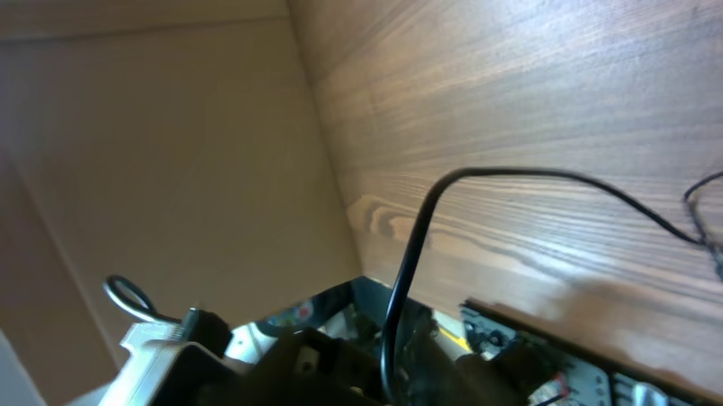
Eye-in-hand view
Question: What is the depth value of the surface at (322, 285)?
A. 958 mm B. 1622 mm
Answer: A. 958 mm

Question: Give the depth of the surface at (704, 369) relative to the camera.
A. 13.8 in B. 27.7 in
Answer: A. 13.8 in

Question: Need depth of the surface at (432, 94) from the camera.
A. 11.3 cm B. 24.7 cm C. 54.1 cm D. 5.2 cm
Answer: C. 54.1 cm

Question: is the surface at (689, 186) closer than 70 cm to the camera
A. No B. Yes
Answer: B. Yes

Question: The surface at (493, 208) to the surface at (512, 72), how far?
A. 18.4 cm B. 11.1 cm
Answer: A. 18.4 cm

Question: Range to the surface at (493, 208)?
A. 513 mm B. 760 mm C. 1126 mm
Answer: A. 513 mm

